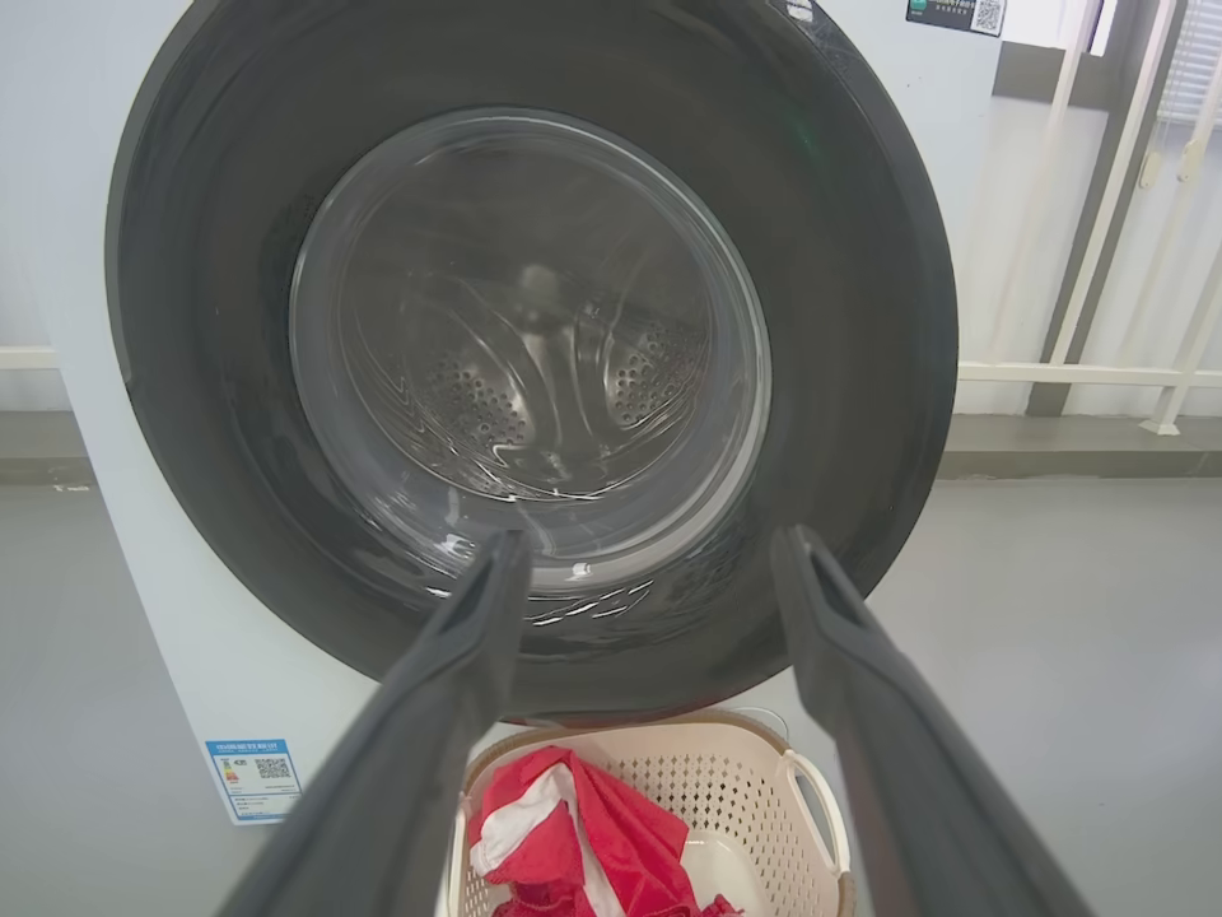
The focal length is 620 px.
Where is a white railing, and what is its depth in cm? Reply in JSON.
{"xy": [1174, 375], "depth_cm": 148.6}
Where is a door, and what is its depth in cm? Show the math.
Location: (856, 320)
Edges: (119, 361), (956, 361)
Size in pixels = 956 - 119 = 837 px
Real size ≈ 46.8 cm
Distance = focal length * real size / size in pixels = 620 * 46.8 / 837 = 34.7 cm
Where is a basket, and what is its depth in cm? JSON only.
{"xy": [779, 778], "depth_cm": 52.9}
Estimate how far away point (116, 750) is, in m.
0.654
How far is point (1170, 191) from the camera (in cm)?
131.6
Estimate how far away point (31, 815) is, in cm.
57.5
